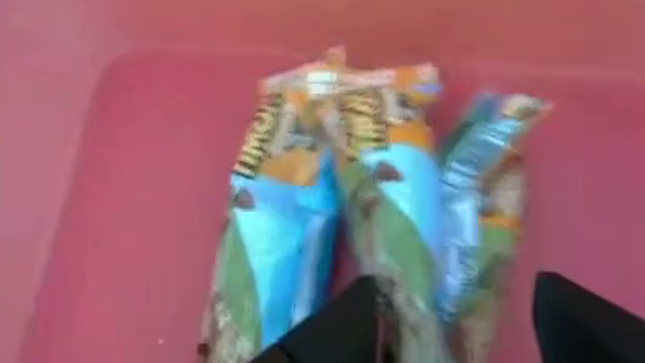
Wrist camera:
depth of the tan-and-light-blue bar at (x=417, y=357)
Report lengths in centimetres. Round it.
It's roughly 10 centimeters from the lens.
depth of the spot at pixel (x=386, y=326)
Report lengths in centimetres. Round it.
It's roughly 11 centimeters from the lens.
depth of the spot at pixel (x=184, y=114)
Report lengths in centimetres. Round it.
It's roughly 20 centimeters from the lens.
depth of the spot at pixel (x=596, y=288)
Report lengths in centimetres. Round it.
It's roughly 15 centimeters from the lens.
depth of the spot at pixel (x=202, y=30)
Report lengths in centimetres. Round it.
It's roughly 20 centimeters from the lens.
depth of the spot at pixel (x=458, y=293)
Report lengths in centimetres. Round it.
It's roughly 12 centimeters from the lens.
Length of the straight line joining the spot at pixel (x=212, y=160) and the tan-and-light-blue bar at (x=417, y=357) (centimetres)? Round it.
They're about 11 centimeters apart.
